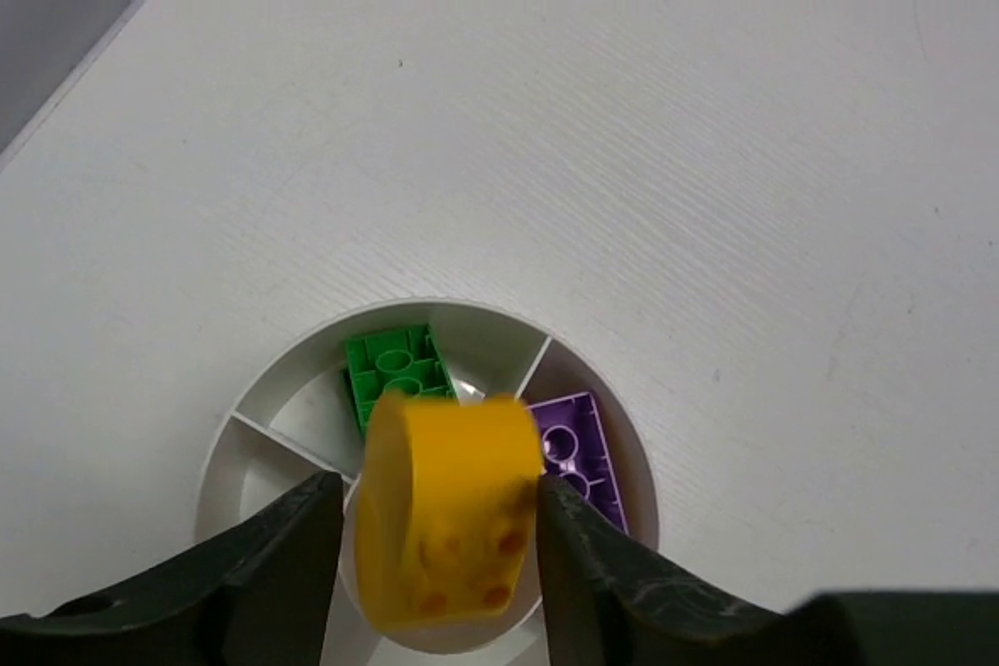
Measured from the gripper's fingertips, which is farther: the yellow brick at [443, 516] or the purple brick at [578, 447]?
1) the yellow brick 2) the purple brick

2)

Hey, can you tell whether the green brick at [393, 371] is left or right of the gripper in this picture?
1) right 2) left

2)

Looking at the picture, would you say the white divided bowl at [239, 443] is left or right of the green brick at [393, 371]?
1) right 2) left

2)

